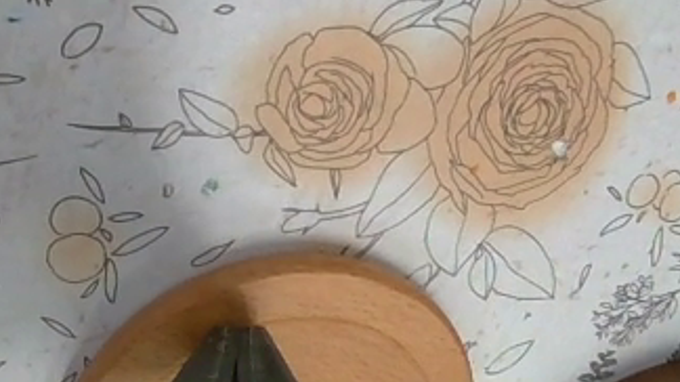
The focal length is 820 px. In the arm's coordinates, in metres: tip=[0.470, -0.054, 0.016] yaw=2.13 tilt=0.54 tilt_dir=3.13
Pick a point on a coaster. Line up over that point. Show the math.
Coaster: at (370, 351)
Where the gripper would land: (221, 320)
Offset right in the image ~ 0.029 m
Offset up in the image ~ -0.009 m
Image right, in the arm's axes = (cos(yaw), sin(yaw)) = (cos(2.13), sin(2.13)) = (-0.531, 0.848)
Image up, in the arm's axes = (-sin(yaw), cos(yaw)) = (-0.848, -0.531)
Move = offset right * image right + offset up * image up = 0.029 * (-0.531, 0.848) + (-0.009) * (-0.848, -0.531) = (-0.008, 0.029) m
Target = tip + move = (0.470, -0.054) + (-0.008, 0.029) = (0.462, -0.025) m
Distance to move = sqrt((-0.008)**2 + 0.029**2) = 0.030 m
Already lined up (within 0.02 m)? 0.030 >= 0.02, so no
